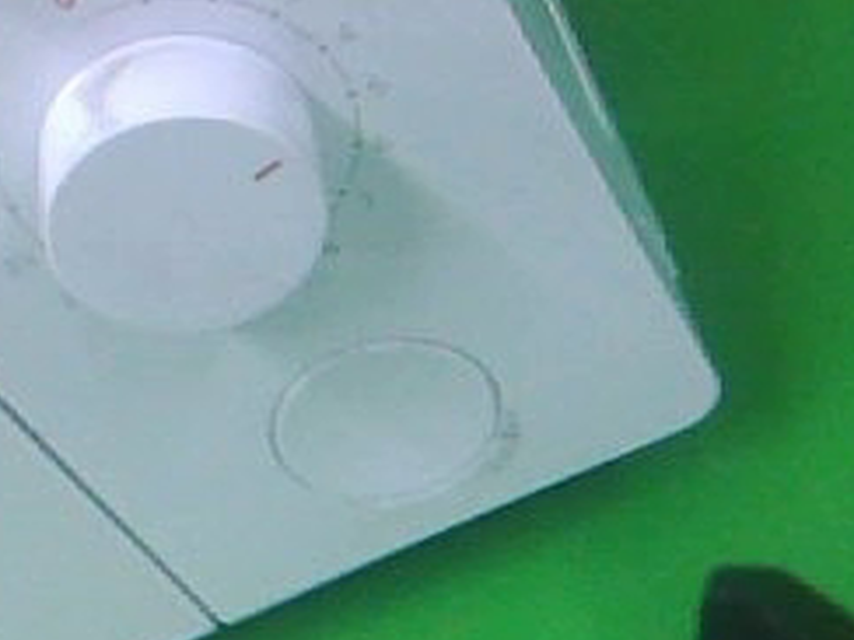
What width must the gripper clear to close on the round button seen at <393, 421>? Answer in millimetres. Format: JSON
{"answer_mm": 35}
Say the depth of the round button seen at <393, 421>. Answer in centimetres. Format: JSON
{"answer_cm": 26.7}
